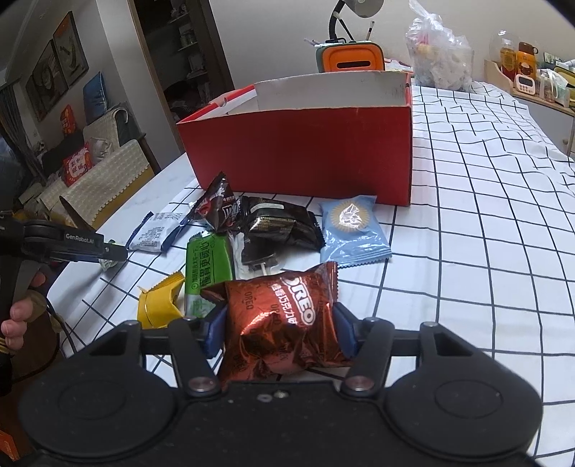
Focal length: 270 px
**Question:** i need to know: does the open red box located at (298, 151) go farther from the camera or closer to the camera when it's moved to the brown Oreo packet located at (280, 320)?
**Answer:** closer

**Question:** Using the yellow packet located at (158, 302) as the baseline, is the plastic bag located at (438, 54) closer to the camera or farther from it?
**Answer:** farther

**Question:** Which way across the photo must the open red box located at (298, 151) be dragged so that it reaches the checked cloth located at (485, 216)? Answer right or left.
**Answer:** right

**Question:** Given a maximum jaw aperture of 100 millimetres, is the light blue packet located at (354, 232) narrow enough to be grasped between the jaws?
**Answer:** Yes.

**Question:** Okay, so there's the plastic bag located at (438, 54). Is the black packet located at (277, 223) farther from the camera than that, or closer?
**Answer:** closer

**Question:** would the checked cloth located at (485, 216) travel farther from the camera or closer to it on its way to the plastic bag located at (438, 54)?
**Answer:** farther

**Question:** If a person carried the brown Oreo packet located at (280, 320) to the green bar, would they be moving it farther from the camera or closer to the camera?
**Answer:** farther

